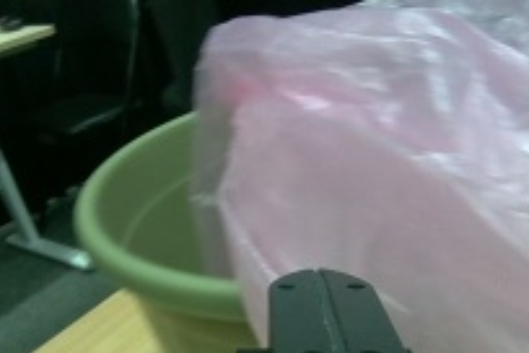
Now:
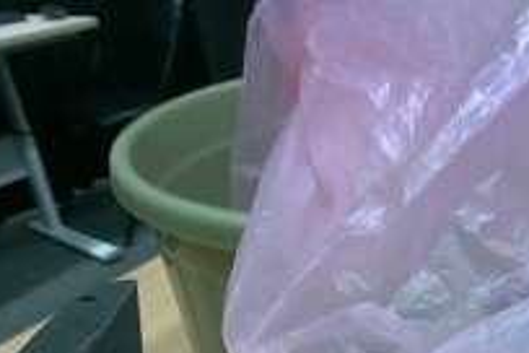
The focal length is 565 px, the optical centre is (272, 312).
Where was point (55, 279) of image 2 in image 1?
[38, 293]
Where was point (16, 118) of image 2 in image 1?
out of view
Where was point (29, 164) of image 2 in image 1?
[0, 179]
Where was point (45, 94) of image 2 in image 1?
[9, 106]
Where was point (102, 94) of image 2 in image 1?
[67, 101]
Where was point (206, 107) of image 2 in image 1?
[169, 143]
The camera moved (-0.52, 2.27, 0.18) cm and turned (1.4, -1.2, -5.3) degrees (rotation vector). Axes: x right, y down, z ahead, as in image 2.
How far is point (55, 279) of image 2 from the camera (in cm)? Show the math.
In image 1: (38, 293)
Lens distortion: small
Without the rotation = (38, 293) rotated by (-1.4, 1.2, 5.3) degrees = (54, 286)
Disparity in y = 286 − 279 = 7 px, too small to triangulate
Depth ≈ 184.8 cm
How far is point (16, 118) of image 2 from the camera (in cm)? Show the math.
In image 1: out of view, so can't triangulate
Depth ≈ 186.0 cm
